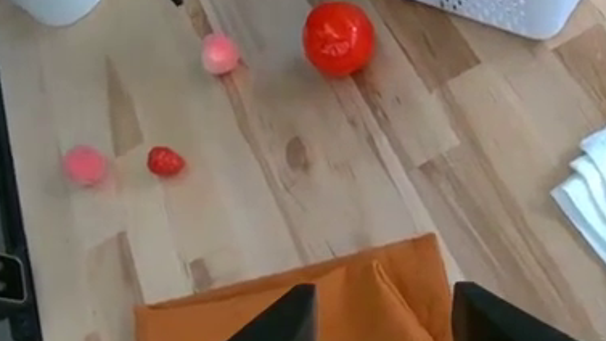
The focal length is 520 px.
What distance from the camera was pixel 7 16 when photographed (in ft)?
2.019

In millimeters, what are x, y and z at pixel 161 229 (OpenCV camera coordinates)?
(-112, 48, 425)

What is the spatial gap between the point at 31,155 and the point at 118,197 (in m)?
0.120

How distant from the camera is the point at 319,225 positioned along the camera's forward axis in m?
0.376

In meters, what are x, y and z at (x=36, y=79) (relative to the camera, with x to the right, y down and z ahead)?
(-0.267, -0.090, 0.554)

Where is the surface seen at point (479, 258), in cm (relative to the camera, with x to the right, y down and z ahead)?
(11.5, 5.7, 32.6)

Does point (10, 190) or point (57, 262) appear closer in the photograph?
point (57, 262)

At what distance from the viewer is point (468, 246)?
0.332 m

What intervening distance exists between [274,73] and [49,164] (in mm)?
228

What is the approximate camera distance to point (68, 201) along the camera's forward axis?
0.471m

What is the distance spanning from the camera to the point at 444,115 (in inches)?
14.82

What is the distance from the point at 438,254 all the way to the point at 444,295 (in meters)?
0.027

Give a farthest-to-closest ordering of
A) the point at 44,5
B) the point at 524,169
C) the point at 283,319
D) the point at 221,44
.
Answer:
the point at 44,5 → the point at 221,44 → the point at 524,169 → the point at 283,319

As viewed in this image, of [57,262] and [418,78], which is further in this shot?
[57,262]

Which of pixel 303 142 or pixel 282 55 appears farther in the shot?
pixel 282 55

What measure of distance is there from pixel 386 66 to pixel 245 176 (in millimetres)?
140

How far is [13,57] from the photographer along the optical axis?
1.908 feet

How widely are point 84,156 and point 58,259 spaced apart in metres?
0.089

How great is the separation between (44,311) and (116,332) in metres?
0.076

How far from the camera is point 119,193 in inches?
17.89

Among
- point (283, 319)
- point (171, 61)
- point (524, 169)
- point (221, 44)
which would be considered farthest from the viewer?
point (171, 61)

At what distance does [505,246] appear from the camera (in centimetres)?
32.3

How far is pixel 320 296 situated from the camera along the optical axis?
337 millimetres
